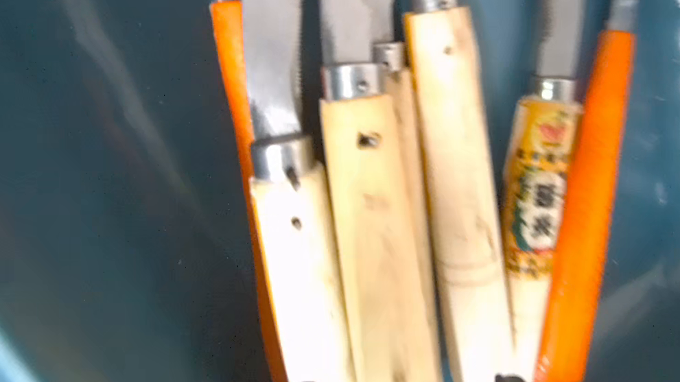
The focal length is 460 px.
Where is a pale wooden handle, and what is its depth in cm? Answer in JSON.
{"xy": [440, 33], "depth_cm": 13.7}
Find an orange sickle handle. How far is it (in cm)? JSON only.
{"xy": [591, 180], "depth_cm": 18.7}
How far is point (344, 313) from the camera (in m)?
0.128
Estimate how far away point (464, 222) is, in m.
0.147
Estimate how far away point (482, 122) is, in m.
0.148
